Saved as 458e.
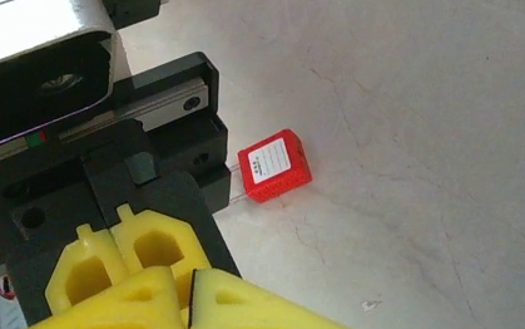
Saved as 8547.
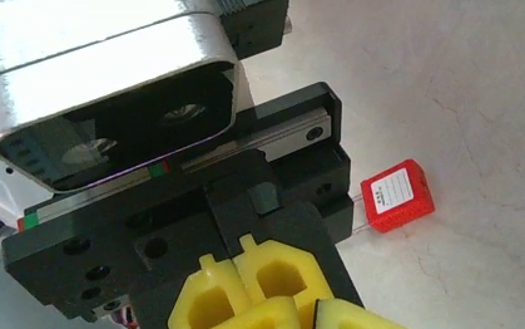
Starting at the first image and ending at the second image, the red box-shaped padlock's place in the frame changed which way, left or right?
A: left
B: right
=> B
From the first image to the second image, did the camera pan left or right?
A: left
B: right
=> A
